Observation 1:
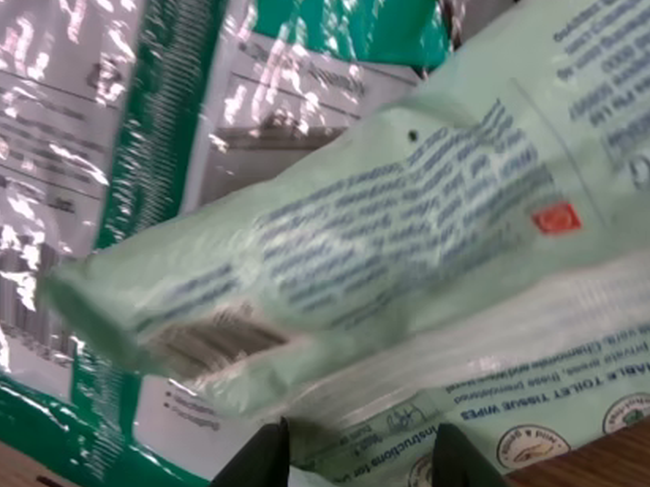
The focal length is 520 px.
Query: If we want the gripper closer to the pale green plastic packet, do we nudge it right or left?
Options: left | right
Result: right
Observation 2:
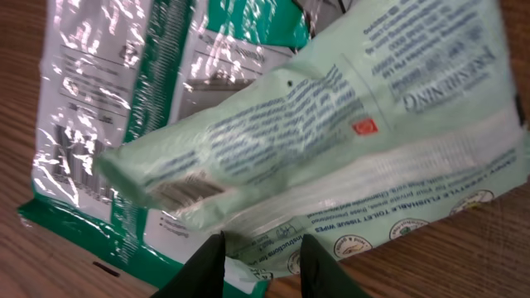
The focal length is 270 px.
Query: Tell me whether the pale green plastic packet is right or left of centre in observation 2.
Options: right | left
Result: right
